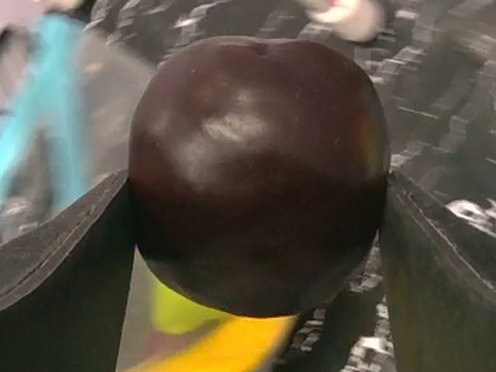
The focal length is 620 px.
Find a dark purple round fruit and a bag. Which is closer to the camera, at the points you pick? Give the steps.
Dark purple round fruit: pixel (256, 166), depth ~ 12.0 cm
Bag: pixel (46, 123), depth ~ 24.8 cm
Compare the depths: 12.0 < 24.8
Closer to the camera: dark purple round fruit
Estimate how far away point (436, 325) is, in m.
0.094
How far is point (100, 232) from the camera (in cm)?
10.8
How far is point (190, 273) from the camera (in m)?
0.132
